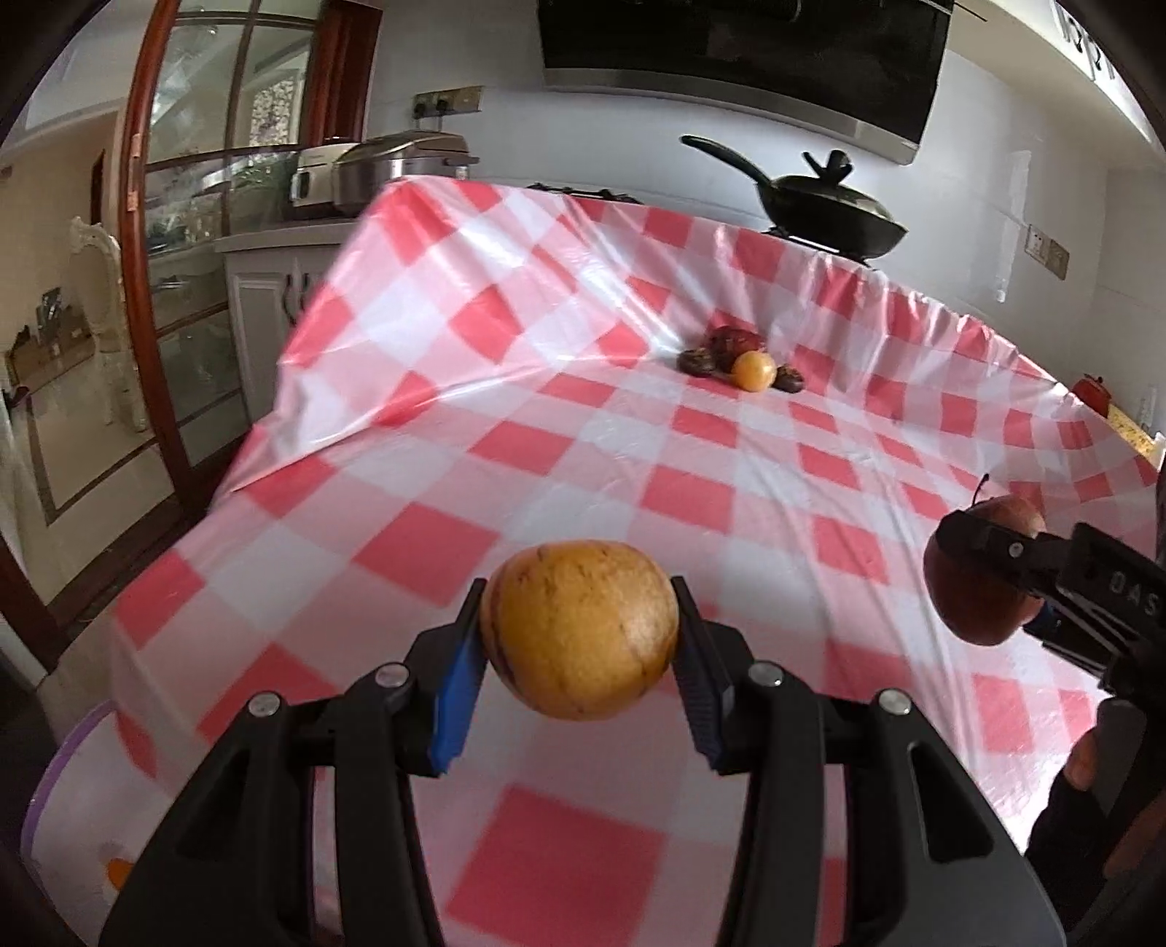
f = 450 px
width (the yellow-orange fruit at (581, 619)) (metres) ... 0.04
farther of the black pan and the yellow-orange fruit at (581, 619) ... black pan
